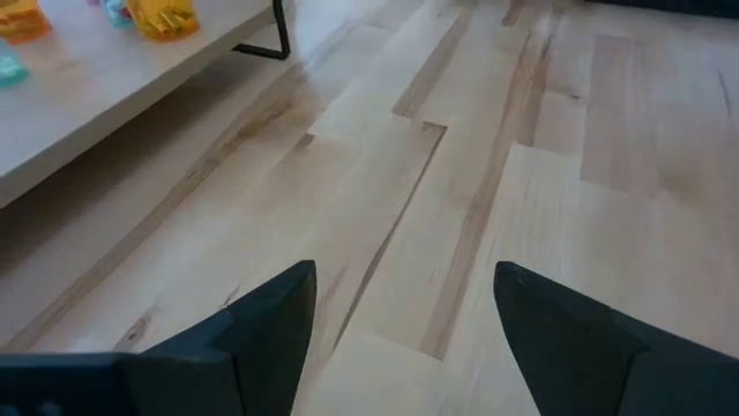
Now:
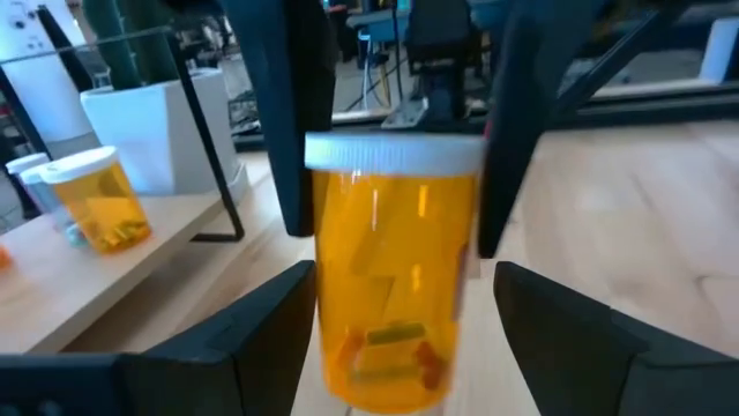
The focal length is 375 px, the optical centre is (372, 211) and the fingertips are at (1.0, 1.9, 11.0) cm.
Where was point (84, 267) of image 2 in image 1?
[130, 51]
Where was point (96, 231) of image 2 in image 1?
[138, 11]
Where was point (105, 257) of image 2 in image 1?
[151, 43]
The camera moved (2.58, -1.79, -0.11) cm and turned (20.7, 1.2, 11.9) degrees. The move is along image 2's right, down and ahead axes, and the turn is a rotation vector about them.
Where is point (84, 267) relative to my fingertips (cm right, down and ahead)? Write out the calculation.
Same point in image 1: (130, 51)
Lens distortion: small
With the camera's turn undone = (130, 51) rotated by (-20.7, -1.2, -11.9) degrees = (120, 243)
Shift in x = 120 - 84 = 36 px
Pixels from centre = 120 - 372 = -252 px
Depth = (focal length * move right - pixels from centre * move ahead) / shift = (375 * 2.58 - (-252) * (-0.11)) / 36 = (967.5 - 27.72) / 36 = 939.78 / 36 = 26.1 cm
Right of the camera: about -20.3 cm
Down from the camera: about 4.0 cm
Offset = (right, down, depth) - fingertips = (-20.3, 4.0, 26.1) - (1.0, 1.9, 11.0) = (-21.3, 2.1, 15.1) cm
Between the fingers? no
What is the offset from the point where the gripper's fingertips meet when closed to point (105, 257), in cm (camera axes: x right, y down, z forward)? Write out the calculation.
Same point in image 1: (151, 43)
Lens distortion: small
With the camera's turn undone = (151, 43) rotated by (-20.7, -1.2, -11.9) degrees = (141, 232)
Shift in x = 141 - 105 = 36 px
Pixels from centre = 141 - 372 = -231 px
Depth = (focal length * move right - pixels from centre * move ahead) / shift = (375 * 2.58 - (-231) * (-0.11)) / 36 = (967.5 - 25.41) / 36 = 942.09 / 36 = 26.2 cm
Right of the camera: about -18.9 cm
Down from the camera: about 3.2 cm
Offset = (right, down, depth) - fingertips = (-18.9, 3.2, 26.2) - (1.0, 1.9, 11.0) = (-19.9, 1.3, 15.2) cm
Between the fingers? no
